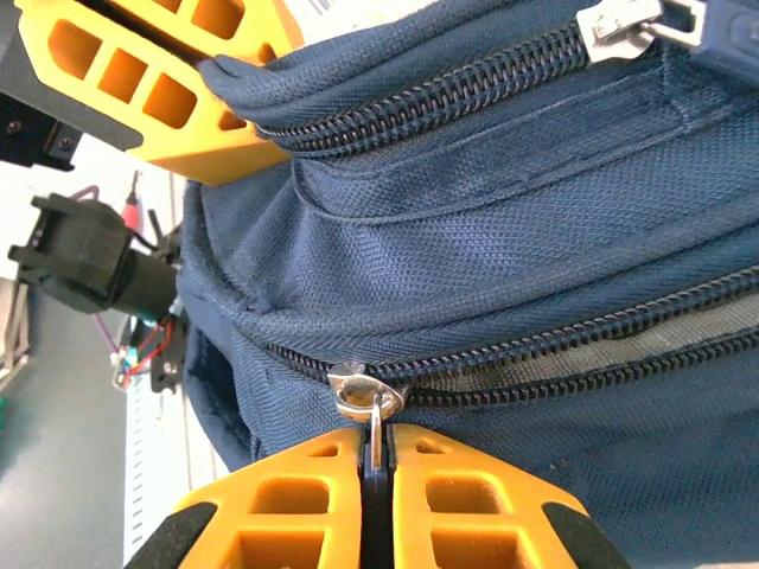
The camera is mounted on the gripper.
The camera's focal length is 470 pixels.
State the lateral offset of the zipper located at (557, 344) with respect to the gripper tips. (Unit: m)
0.031 meters to the right

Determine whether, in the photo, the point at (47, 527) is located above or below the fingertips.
below

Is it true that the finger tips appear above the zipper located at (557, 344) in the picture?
no

